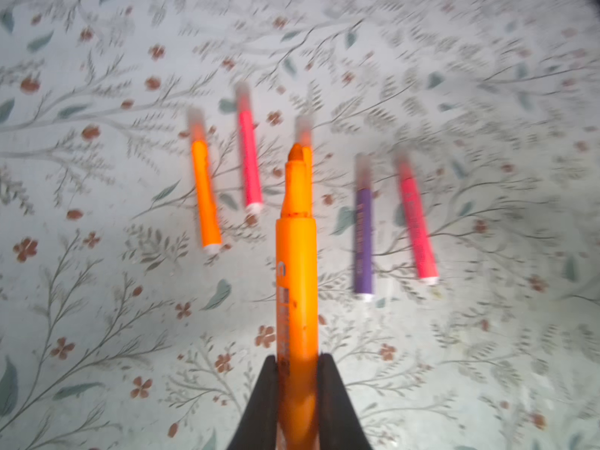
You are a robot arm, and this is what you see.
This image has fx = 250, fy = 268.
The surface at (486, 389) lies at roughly 22.1 cm from the camera.
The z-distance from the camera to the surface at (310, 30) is 31.5 cm.
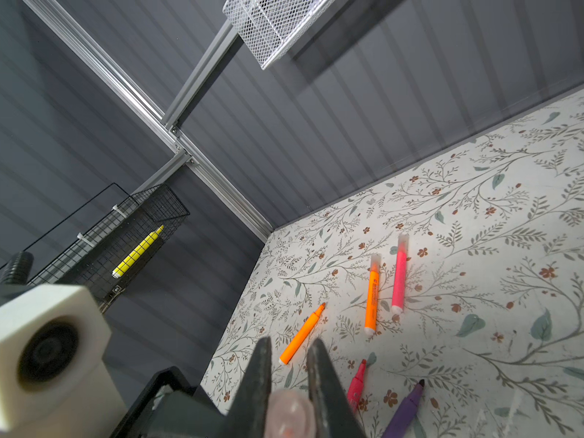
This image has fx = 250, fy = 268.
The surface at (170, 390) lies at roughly 14.3 cm from the camera.
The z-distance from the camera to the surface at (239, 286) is 78.1 cm.
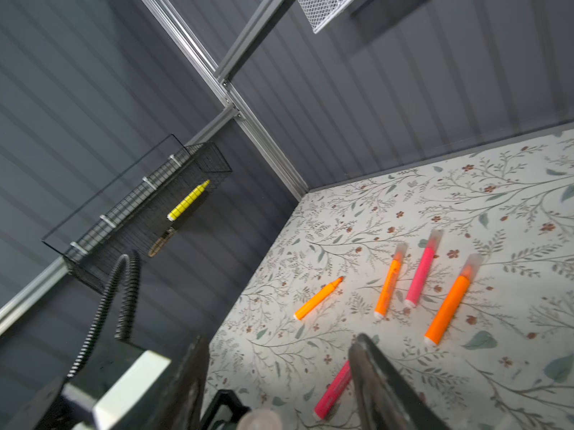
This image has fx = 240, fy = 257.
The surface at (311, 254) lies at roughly 60.6 cm from the camera.
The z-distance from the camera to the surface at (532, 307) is 27.6 cm.
